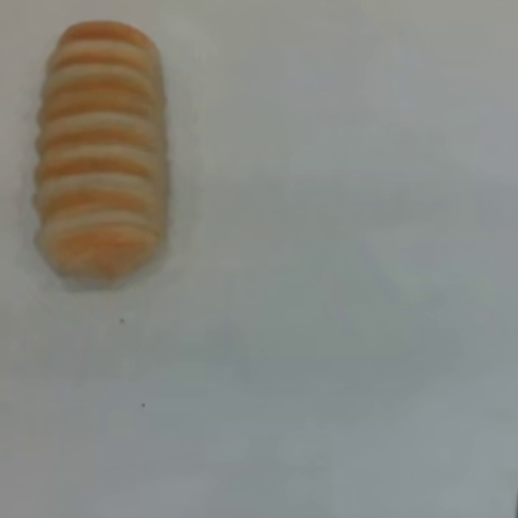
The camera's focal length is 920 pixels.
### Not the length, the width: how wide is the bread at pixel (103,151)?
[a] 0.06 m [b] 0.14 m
a

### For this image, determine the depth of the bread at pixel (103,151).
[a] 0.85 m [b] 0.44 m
b

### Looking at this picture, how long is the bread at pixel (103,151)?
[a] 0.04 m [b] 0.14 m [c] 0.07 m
b

